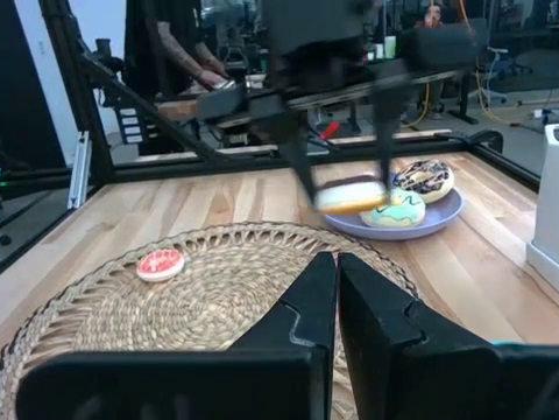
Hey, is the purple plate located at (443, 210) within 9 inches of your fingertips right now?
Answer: no
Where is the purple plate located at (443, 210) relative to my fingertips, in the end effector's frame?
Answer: 16.9 centimeters right, 12.0 centimeters down and 37.6 centimeters forward
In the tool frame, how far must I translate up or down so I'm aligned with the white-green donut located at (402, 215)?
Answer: 11.1 centimeters down
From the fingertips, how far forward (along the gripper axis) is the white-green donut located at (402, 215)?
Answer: 33.5 centimeters
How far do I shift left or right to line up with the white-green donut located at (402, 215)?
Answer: 10.5 centimeters right
